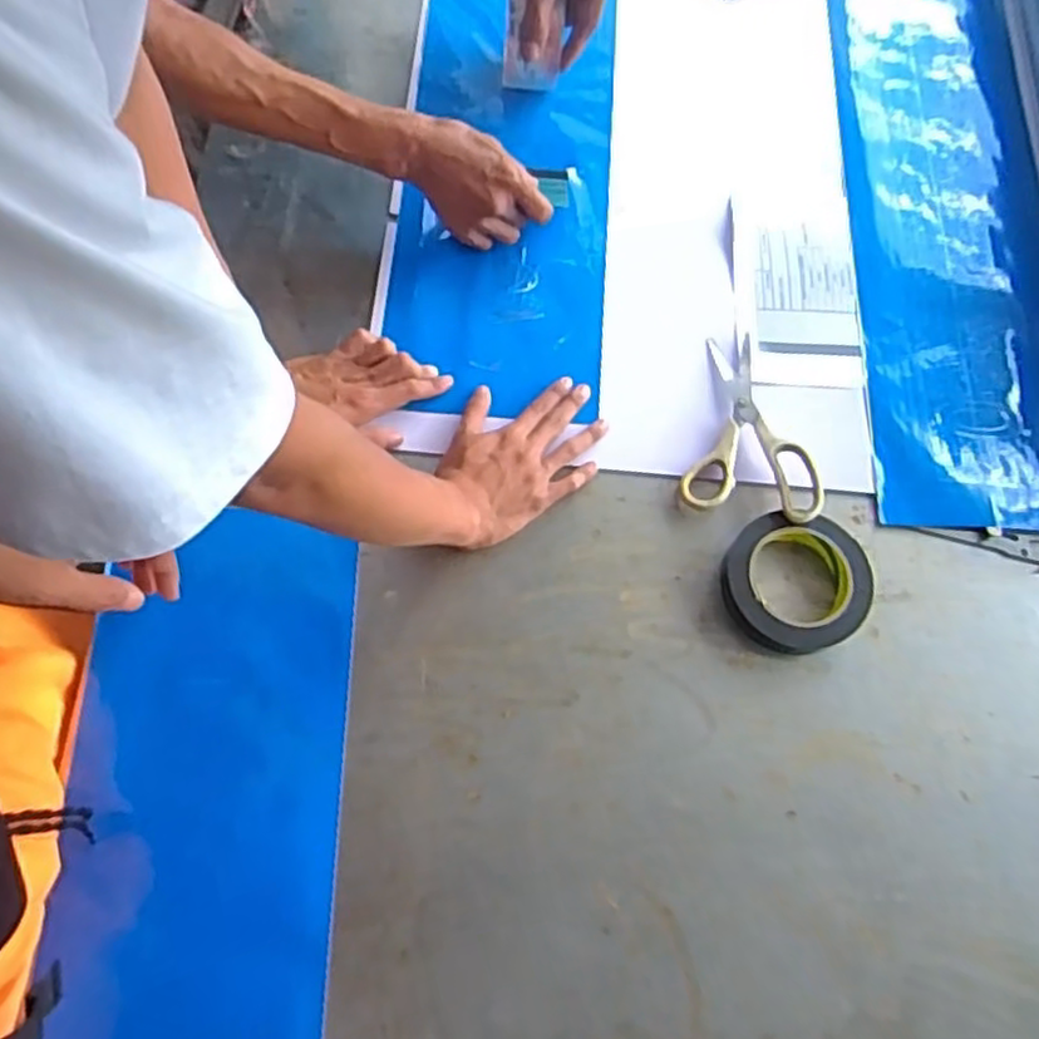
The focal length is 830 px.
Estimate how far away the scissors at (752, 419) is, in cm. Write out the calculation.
Edges: (709, 340), (709, 509)
Real span across the view ≈ 14.4 cm
Span in the image = 509 - 340 = 169 px
Distance from the camera = focal length × real span / span in the image = 830 × 14.4 / 169 = 70.7 cm
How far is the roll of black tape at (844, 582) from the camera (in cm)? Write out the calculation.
Edges: (720, 582), (874, 582)
Real span across the view ≈ 12.4 cm
Span in the image = 874 - 720 = 154 px
Distance from the camera = focal length × real span / span in the image = 830 × 12.4 / 154 = 66.8 cm
